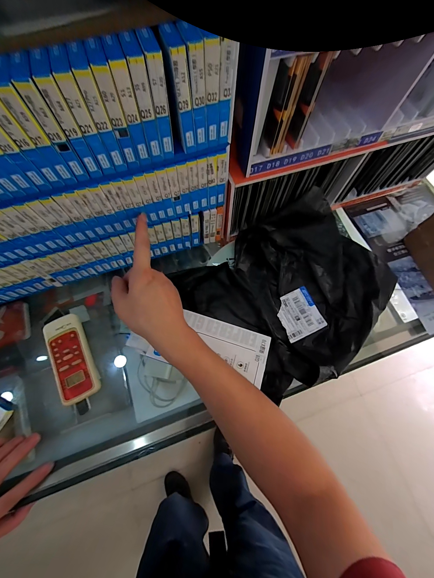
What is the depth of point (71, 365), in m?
0.347
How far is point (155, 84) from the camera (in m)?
0.204
